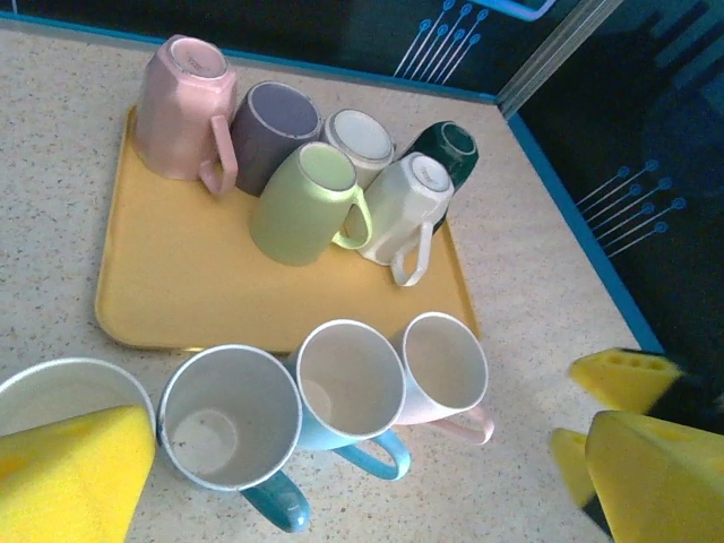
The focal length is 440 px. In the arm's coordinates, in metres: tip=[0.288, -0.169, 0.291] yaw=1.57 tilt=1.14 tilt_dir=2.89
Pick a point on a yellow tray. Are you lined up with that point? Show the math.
Yellow tray: pixel (194, 284)
Where the gripper would land if lowered straight down: (173, 524)
Error right in the image: about -0.028 m, ignoring height (the point only appears right of the landing spot because of the viewpoint)
Error up in the image: about 0.182 m
Image right, in the arm's axes = (cos(yaw), sin(yaw)) = (cos(1.57), sin(1.57)) = (0.001, 1.000)
Image up, in the arm's axes = (-sin(yaw), cos(yaw)) = (-1.000, 0.001)
Move = error right * image right + error up * image up = -0.028 * (0.001, 1.000) + 0.182 * (-1.000, 0.001) = (-0.182, -0.028) m
Goal = tip + move = (0.288, -0.169) + (-0.182, -0.028) = (0.106, -0.197) m
Distance to move = sqrt((-0.182)^2 + (-0.028)^2) = 0.184 m
Lined up (within 0.02 m)? 0.184 >= 0.02, so no
